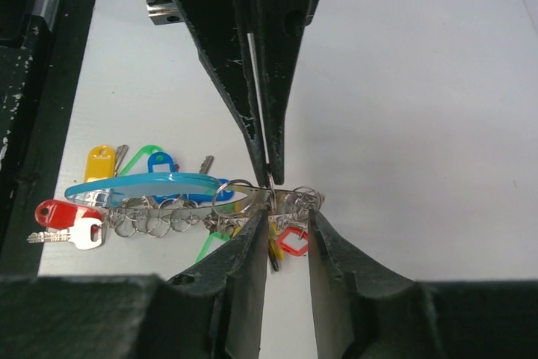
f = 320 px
Prompt: Gust hitting the red key at 58,213 on its centre-facing side: would it move right or left in the photo?
[A] left
[B] right
Response: A

Prompt: From which side should air be blown at the yellow tag at 100,161 to move it toward the photo's middle, right or left?
[A] right
[B] left
Response: B

Prompt: If a printed copy of the photo were rotated by 180 degrees once, where would the red key at 58,213 be, right or left?
[A] left
[B] right
Response: B

Prompt: Turn this picture through a half turn: is the yellow tag at 100,161 then on the left or right of it?
[A] right
[B] left
Response: A

